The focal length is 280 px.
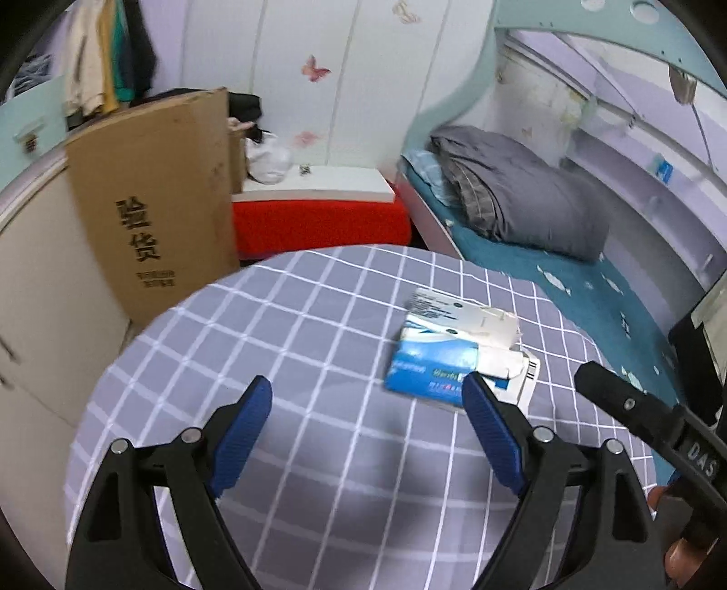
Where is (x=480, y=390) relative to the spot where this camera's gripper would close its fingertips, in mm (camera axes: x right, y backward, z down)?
(44, 34, -2)

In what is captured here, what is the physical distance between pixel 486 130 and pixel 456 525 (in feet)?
5.42

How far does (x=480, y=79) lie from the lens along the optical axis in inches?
38.53

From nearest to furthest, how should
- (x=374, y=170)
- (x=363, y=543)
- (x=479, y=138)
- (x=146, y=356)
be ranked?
(x=363, y=543), (x=146, y=356), (x=479, y=138), (x=374, y=170)

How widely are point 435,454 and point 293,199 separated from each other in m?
1.08

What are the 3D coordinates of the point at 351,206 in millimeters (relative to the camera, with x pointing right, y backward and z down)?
(-55, -1091, -394)

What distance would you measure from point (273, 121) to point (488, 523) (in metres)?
1.43

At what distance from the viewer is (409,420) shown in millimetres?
176

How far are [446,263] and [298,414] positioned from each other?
0.732 ft

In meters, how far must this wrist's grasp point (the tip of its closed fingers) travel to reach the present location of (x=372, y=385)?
0.06

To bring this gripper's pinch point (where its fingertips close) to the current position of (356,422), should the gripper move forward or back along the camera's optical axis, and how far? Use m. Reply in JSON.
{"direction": "forward", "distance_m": 0.039}

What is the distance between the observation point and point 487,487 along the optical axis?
0.15m

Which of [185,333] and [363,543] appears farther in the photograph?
[185,333]

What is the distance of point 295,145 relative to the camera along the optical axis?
115.6 centimetres

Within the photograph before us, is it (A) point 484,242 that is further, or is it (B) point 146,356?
(A) point 484,242

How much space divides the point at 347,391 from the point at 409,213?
1194 mm

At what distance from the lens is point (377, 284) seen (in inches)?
10.19

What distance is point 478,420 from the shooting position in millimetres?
93

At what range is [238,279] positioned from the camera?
235 millimetres

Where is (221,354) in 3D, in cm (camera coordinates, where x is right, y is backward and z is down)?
(-10.6, -18.3, 3.7)

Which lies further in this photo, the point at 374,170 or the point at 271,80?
the point at 374,170

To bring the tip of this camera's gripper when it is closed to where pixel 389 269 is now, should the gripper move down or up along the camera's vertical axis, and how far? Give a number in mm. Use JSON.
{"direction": "up", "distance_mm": 69}

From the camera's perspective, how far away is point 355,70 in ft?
3.02

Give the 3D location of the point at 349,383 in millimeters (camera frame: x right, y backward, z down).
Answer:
(-11, -188, 55)

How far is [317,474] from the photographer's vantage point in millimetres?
142

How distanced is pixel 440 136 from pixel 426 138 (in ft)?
0.36

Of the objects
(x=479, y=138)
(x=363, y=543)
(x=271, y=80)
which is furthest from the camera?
(x=479, y=138)
